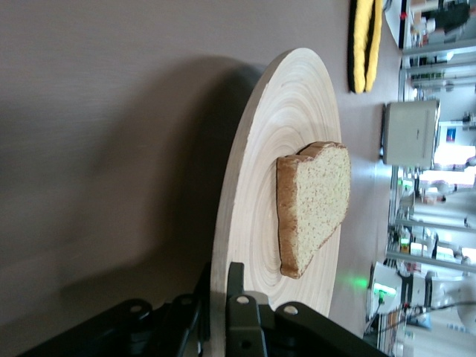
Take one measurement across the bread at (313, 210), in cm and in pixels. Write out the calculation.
Actual size ≈ 10.7 cm
Endpoints: (312, 143), (314, 254)
Size in pixels = √((314 − 312)² + (254 − 143)²) = 111 px
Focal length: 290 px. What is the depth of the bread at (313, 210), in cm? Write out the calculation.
Depth = focal length × actual size / size in pixels = 290 × 10.7 / 111 = 28.0 cm
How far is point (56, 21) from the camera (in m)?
0.11
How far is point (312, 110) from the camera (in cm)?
26.2
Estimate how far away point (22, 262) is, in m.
0.11
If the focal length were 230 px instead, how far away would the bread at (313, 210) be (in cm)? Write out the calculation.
Depth = focal length × actual size / size in pixels = 230 × 10.7 / 111 = 22.2 cm
